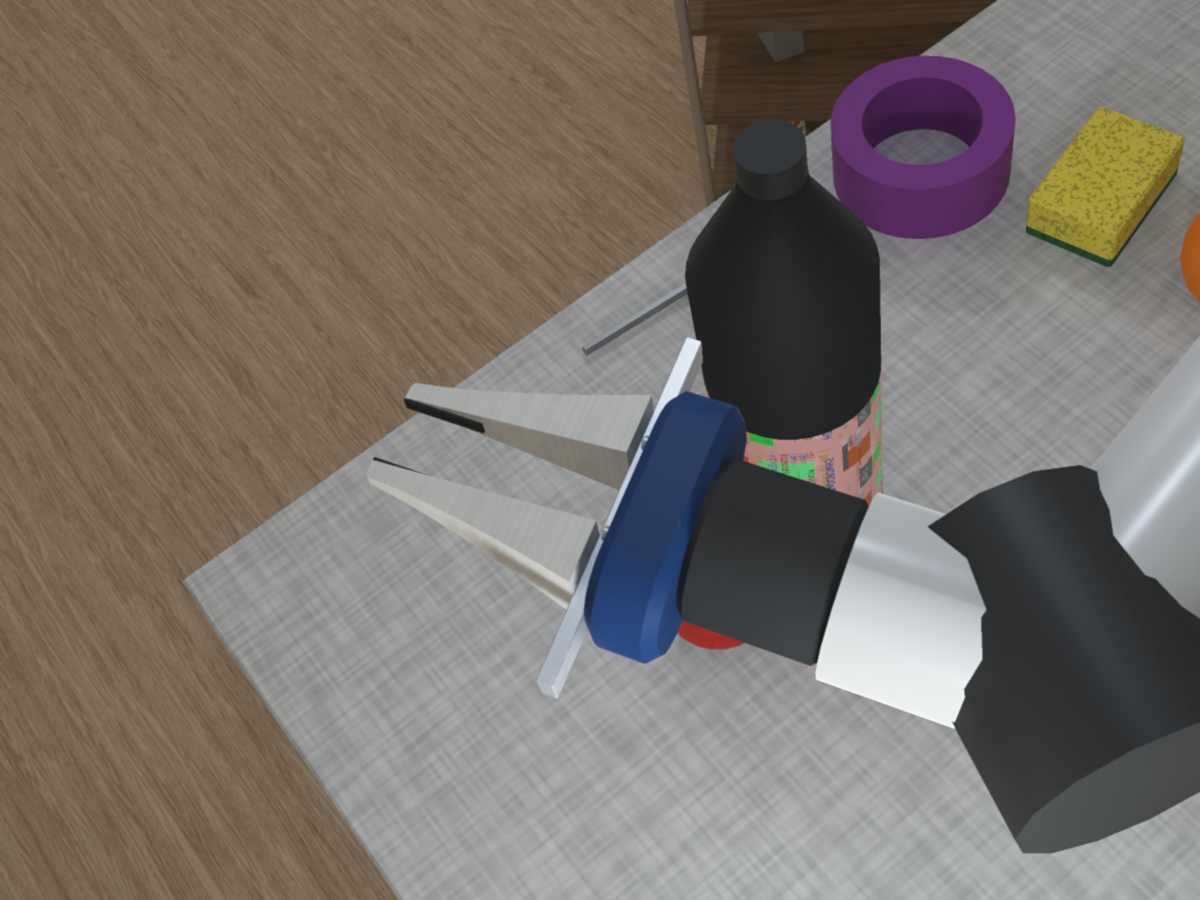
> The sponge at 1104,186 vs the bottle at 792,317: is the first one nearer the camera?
No.
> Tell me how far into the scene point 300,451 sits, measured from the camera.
The camera is 2.086 metres from point 300,451.
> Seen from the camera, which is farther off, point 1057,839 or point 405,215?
The more distant is point 405,215.
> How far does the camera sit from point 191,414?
Somewhere near 2.153 metres.
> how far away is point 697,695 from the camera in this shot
Estimated at 0.819 metres.
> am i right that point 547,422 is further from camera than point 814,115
No.
